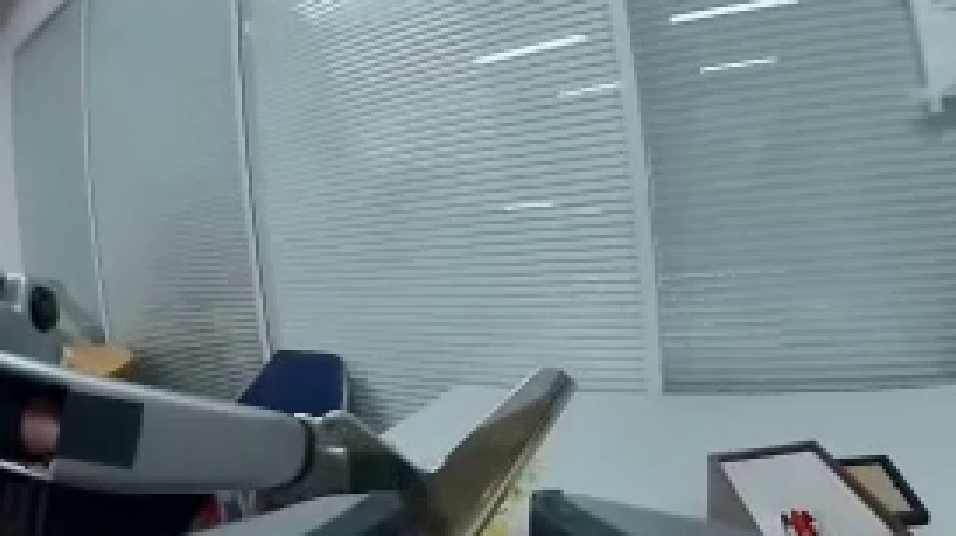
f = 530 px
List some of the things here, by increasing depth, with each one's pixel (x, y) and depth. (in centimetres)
1. blue chair: [292, 380], 138.7 cm
2. brown box: [85, 359], 180.0 cm

